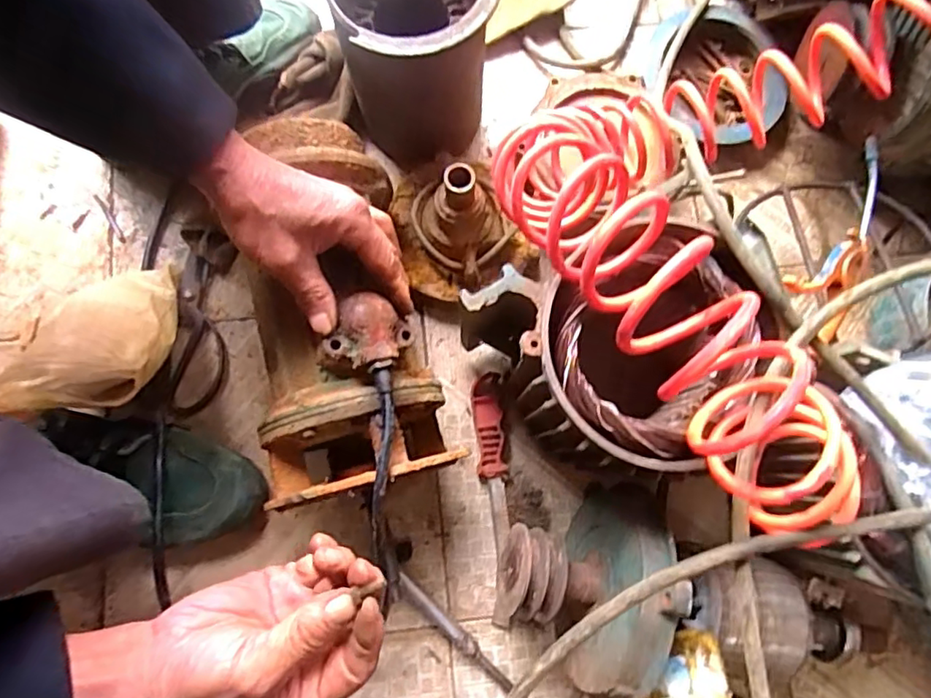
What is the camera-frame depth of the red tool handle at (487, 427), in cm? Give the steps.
Opposite edges: (485, 374), (494, 479)
Real size parallel to the image plane ~ 9.9 cm
Size in pixels = sqrt((494 - 485)**2 + (479 - 374)**2) = 105 px
Focal length ~ 580 px
Distance = focal length * real size / size in pixels = 580 * 9.9 / 105 = 54.7 cm
